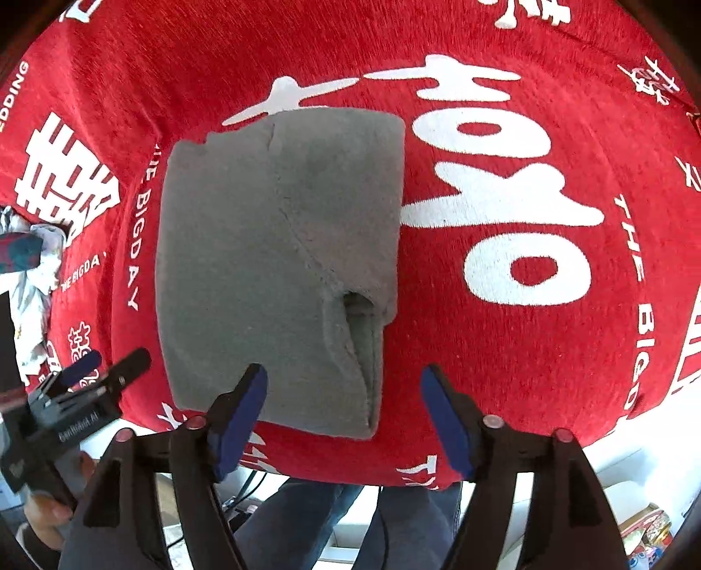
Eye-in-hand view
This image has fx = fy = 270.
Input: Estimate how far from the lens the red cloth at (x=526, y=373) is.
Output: 179 millimeters
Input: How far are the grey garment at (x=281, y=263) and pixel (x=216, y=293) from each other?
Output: 63 millimeters
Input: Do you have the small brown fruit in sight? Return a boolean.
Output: False
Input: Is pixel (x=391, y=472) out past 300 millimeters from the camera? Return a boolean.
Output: False
